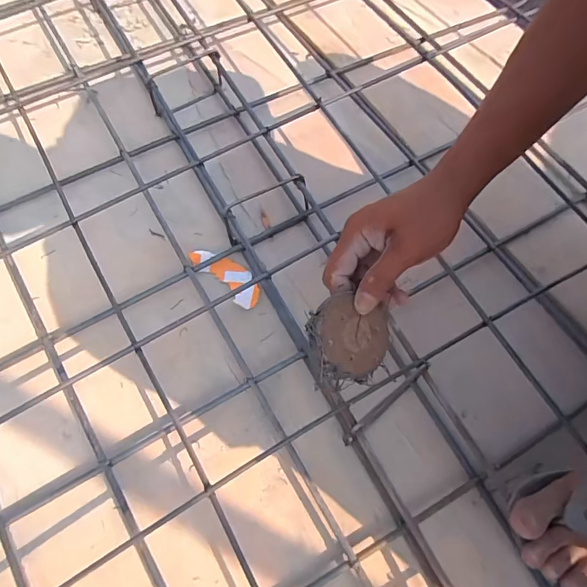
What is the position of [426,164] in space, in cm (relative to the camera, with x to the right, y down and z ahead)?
(19.7, -18.8, 63.8)

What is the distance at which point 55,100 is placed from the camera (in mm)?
666

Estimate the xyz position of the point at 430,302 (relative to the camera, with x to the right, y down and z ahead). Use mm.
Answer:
(182, 14, 557)

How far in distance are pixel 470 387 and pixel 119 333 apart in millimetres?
434

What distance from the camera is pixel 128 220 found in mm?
597

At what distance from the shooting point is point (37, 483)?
17.60 inches

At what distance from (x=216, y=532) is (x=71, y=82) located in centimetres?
68.7

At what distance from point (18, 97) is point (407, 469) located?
29.99 inches

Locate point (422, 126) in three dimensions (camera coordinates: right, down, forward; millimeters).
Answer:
(206, -264, 693)

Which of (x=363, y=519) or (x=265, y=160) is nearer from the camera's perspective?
(x=363, y=519)

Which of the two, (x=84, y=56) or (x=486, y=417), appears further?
(x=84, y=56)

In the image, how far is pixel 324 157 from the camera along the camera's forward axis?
654 mm

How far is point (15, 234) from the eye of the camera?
57.2 cm

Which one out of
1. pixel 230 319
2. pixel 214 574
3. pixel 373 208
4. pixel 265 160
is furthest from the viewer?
pixel 265 160

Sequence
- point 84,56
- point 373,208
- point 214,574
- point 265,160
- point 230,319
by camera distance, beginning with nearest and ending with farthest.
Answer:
point 373,208
point 214,574
point 230,319
point 265,160
point 84,56

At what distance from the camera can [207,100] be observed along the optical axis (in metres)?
0.680

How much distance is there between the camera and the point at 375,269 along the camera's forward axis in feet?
1.087

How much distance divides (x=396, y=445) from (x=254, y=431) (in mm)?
167

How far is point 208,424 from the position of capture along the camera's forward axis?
0.481m

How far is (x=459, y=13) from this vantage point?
809mm

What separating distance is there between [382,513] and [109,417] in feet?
1.077

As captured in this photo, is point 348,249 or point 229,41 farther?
point 229,41

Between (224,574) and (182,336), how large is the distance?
0.265m
